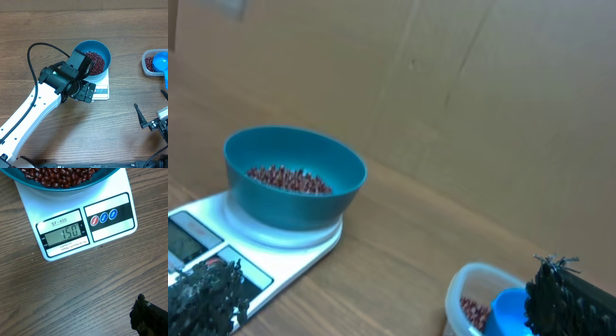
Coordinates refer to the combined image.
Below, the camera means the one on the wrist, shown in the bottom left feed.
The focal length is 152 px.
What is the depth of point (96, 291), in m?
0.262
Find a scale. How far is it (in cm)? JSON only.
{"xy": [36, 206], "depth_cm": 21.5}
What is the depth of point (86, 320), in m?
0.270
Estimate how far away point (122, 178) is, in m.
0.213
